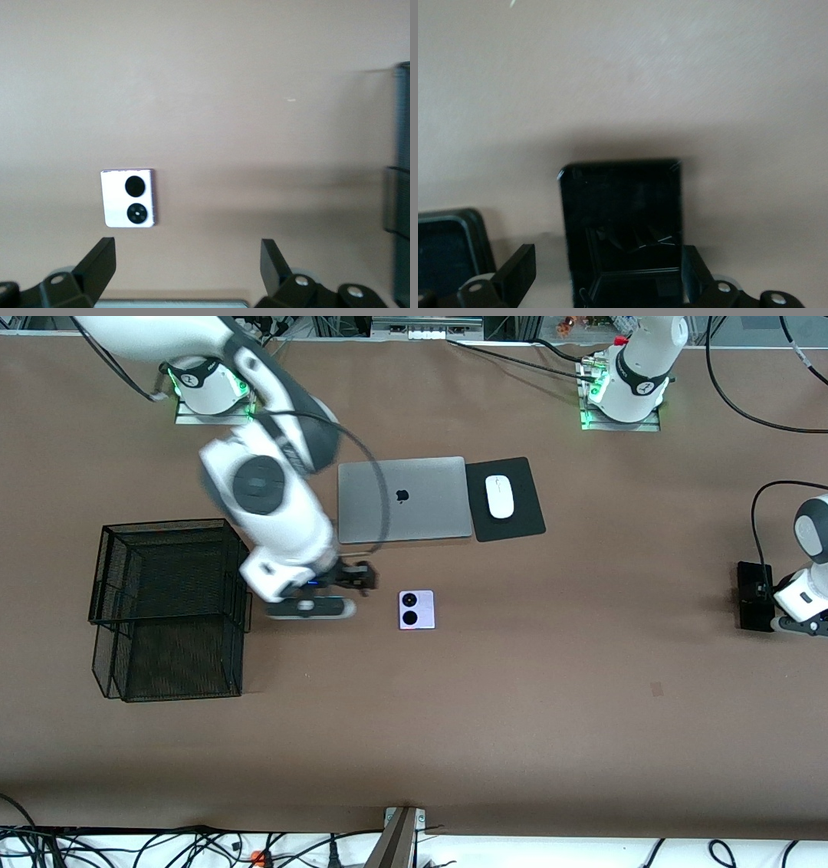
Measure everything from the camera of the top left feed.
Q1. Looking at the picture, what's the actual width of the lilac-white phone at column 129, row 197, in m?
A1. approximately 0.078 m

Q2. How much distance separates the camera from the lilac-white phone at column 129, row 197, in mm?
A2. approximately 365 mm

